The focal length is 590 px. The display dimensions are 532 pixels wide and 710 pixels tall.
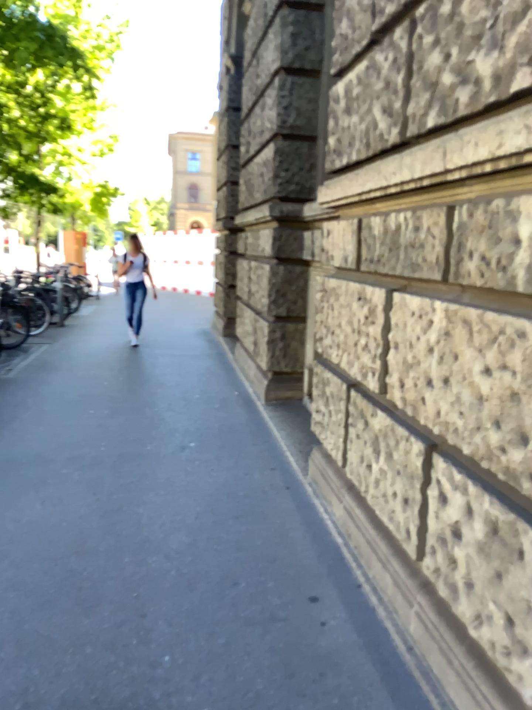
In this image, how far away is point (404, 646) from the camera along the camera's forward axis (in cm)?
212

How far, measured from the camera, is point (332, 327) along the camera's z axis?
3111mm

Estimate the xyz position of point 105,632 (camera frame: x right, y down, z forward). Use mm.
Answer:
(-616, 1062, 2230)

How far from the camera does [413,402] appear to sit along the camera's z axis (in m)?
2.15

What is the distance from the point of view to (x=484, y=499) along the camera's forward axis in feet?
5.43

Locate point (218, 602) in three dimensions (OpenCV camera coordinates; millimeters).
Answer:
(-200, 1030, 2428)

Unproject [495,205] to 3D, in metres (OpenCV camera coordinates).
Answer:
(0.62, -0.40, 1.59)

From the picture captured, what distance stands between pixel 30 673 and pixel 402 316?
6.01 feet

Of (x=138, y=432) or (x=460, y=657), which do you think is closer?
(x=460, y=657)

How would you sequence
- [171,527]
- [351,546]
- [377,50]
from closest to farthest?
[377,50] < [351,546] < [171,527]

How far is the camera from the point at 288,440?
432 cm

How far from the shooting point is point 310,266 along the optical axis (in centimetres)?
475

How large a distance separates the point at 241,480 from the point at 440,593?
1892 millimetres

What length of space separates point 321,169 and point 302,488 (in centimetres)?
263

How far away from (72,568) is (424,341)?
1.86 meters

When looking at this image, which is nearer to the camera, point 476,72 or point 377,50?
point 476,72

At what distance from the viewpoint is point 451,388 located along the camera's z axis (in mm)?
1851

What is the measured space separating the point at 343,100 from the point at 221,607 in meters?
2.46

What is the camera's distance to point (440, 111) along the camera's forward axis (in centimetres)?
193

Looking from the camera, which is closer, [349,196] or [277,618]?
[277,618]

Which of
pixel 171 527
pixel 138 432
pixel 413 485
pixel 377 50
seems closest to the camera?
pixel 413 485

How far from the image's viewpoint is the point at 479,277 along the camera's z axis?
1679 millimetres

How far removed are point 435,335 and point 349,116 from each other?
1.49 meters
